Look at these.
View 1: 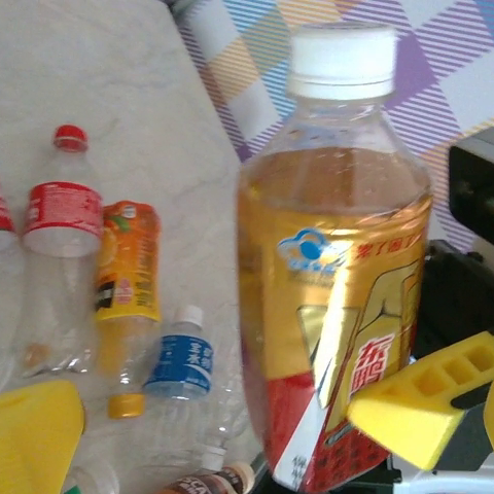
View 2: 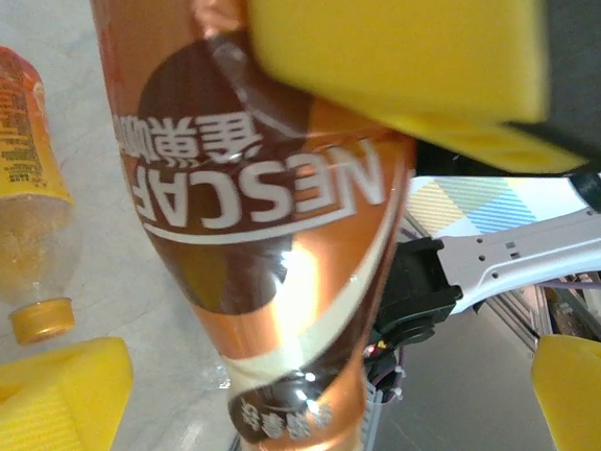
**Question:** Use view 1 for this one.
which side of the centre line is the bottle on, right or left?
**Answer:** right

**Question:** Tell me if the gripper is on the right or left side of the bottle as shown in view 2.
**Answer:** right

